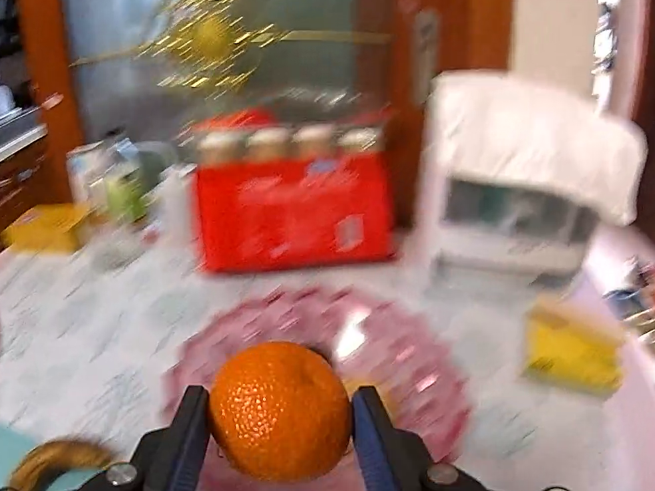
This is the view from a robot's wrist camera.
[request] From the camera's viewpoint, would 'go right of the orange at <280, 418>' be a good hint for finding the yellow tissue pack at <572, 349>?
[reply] Yes.
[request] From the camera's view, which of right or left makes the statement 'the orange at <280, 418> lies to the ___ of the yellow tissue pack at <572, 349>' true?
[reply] Left.
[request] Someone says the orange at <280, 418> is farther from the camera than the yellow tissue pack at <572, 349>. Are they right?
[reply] No.
